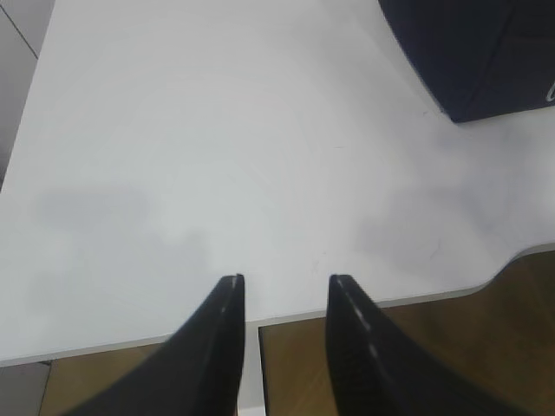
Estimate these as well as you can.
Need depth of the lunch bag at (473, 52) from the camera. Use centimetres. Digits only.

29.9

Tell me how far into the scene the surface at (270, 204) sits, measured from the camera. Use centimetres. Digits only.

31.8

Give me the depth of the surface at (220, 308). Use centimetres. Digits only.

9.5

Quick check: how far is the lunch bag at (473, 52) from the surface at (94, 281)? Use centimetres. Digits only.

30.6

For this image, is the surface at (94, 281) less than 47 cm away from the camera? Write 1 for yes and 0 for no.

1

How far into the scene is the surface at (534, 162), counting from the camera? Use centimetres. Digits only.

31.9

How far away does the surface at (466, 150) sit from the point where this was shot? Use centimetres. Digits only.

33.1

